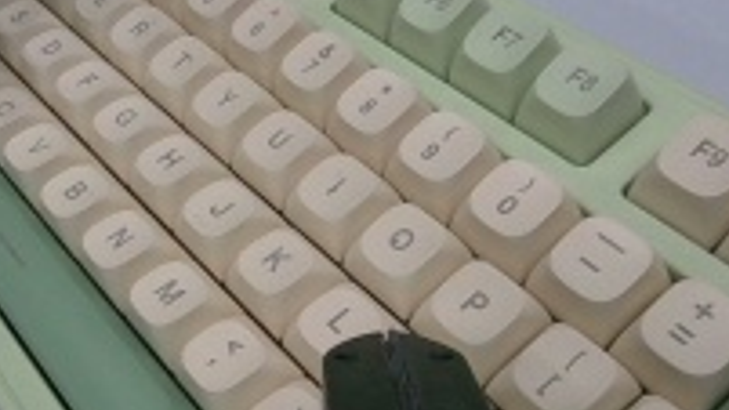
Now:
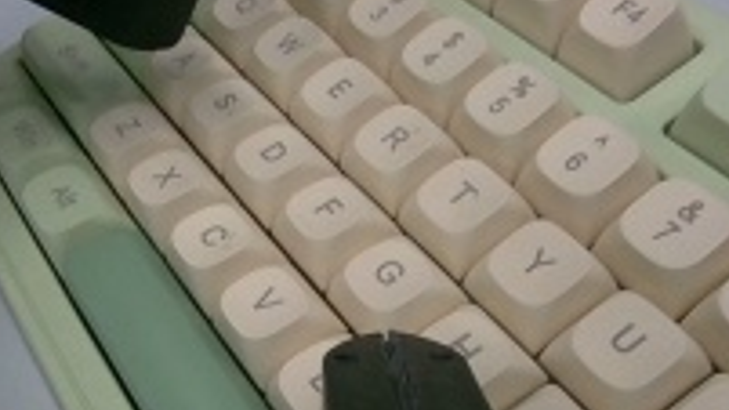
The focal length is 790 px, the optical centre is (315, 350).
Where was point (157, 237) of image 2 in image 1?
out of view
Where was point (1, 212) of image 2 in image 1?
out of view
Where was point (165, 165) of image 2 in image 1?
out of view
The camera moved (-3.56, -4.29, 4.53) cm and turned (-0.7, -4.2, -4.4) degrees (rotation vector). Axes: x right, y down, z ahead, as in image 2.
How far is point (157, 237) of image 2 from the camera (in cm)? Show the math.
In image 1: out of view, so can't triangulate
Estimated depth ≈ 14.9 cm
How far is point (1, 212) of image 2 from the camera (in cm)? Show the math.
In image 1: out of view, so can't triangulate
Estimated depth ≈ 16.6 cm
